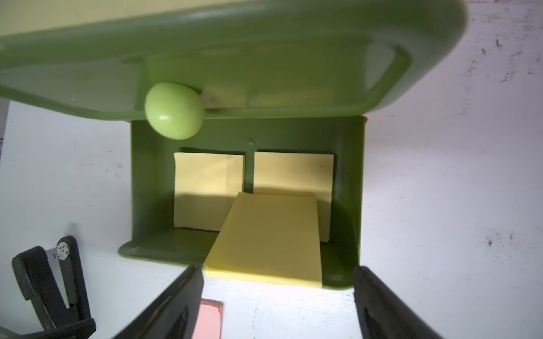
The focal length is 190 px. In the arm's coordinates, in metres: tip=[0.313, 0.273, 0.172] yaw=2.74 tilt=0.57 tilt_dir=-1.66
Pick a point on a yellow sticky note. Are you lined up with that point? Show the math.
Yellow sticky note: pixel (272, 224)
Going straight down, the gripper lands at: (296, 219)
Offset right in the picture: about -0.014 m
Offset up in the picture: about 0.012 m, ignoring height (the point only appears below the landing spot because of the viewpoint)
Picture right, in the arm's axes = (cos(yaw), sin(yaw)) = (cos(2.74), sin(2.74)) = (-0.920, 0.391)
Picture up, in the arm's axes = (-sin(yaw), cos(yaw)) = (-0.391, -0.920)
Move = offset right * picture right + offset up * picture up = -0.014 * (-0.920, 0.391) + 0.012 * (-0.391, -0.920) = (0.008, -0.017) m
Goal = tip + move = (0.313, 0.273) + (0.008, -0.017) = (0.321, 0.256) m
Length of the move = sqrt(0.008^2 + (-0.017)^2) = 0.019 m
Lined up (within 0.02 m)? 0.019 < 0.02, so yes
